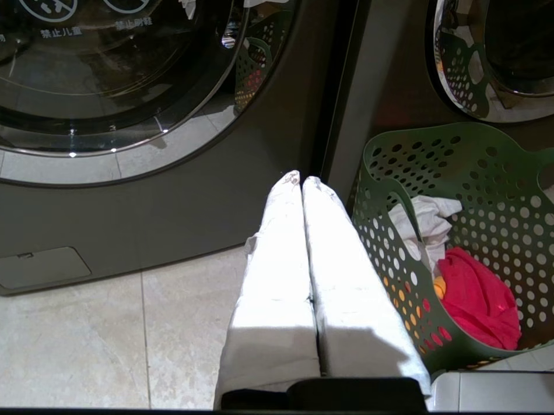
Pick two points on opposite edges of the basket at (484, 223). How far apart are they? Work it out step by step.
Real size ≈ 39.6 cm
Edge pixels: (455, 123), (523, 352)
Size in the image = sqrt((523 - 455)^2 + (352 - 123)^2) = 239 px
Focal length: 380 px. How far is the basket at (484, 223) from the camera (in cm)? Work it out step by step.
Depth = focal length * real size / size in the image = 380 * 39.6 / 239 = 63.0 cm
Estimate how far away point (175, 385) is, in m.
0.670
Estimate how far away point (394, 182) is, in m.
0.507
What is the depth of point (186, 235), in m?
0.740
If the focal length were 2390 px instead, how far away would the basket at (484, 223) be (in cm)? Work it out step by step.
Depth = focal length * real size / size in the image = 2390 * 39.6 / 239 = 396.0 cm
